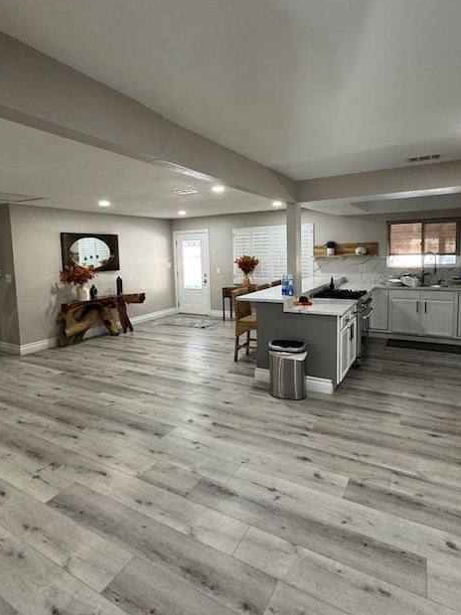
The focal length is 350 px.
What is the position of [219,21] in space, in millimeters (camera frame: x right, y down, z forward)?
(-45, -1142, 1319)

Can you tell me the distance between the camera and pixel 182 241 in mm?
8668

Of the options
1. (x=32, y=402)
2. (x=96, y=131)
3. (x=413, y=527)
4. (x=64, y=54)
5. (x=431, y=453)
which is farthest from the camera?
(x=32, y=402)

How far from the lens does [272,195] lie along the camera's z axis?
378 centimetres

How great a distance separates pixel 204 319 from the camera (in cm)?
824

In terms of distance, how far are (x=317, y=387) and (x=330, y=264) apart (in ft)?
11.4

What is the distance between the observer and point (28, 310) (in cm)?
581

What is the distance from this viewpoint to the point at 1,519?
225cm

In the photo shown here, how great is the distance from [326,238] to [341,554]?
5743mm

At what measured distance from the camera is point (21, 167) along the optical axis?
128 inches

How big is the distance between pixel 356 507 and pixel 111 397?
2.72m

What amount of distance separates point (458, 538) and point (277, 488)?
1.03 meters

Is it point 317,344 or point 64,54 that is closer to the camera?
point 64,54

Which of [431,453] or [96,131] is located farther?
[431,453]

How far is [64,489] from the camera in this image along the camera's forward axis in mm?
2501

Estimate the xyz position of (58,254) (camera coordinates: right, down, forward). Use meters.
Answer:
(-3.05, -0.96, 6.20)

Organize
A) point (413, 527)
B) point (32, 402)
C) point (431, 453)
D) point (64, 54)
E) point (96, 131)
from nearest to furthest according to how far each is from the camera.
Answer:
point (64, 54), point (96, 131), point (413, 527), point (431, 453), point (32, 402)

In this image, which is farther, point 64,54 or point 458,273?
point 458,273

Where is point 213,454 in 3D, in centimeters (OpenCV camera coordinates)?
(-13, 114, 286)

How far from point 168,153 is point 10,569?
252 centimetres

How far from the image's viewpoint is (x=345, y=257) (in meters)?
6.65

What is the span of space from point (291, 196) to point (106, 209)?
12.4 ft

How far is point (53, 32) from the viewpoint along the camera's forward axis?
1.36 m
